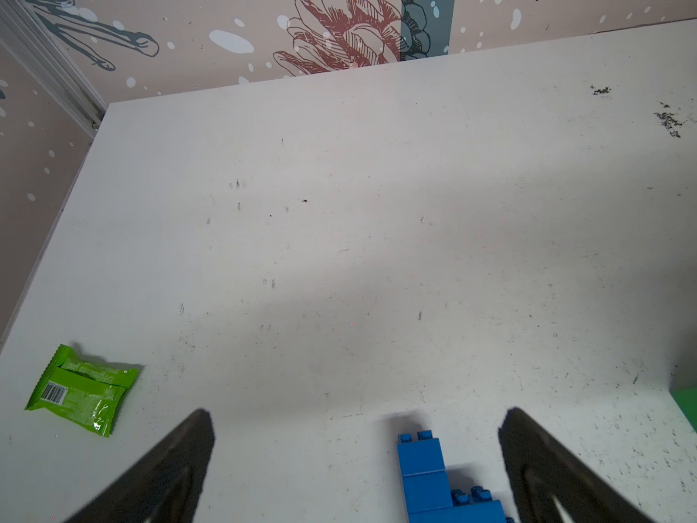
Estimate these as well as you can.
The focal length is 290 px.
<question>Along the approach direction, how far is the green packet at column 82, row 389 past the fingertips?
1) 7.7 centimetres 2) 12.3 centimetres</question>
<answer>2)</answer>
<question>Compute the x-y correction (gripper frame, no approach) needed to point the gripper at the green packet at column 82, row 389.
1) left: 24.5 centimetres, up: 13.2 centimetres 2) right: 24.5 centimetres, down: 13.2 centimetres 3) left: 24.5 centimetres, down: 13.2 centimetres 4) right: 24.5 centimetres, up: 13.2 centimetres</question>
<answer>3)</answer>
